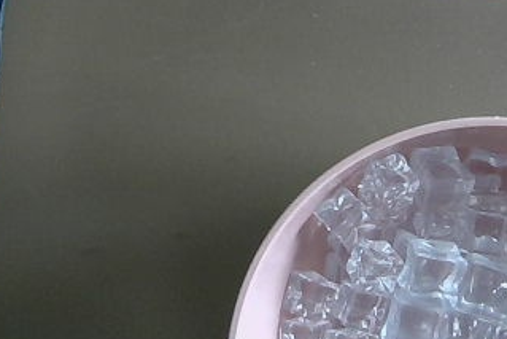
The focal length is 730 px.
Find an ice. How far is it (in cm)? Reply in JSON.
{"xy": [390, 187], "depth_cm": 32.0}
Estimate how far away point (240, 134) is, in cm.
38.0
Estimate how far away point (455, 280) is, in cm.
32.3
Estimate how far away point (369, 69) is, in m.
0.374
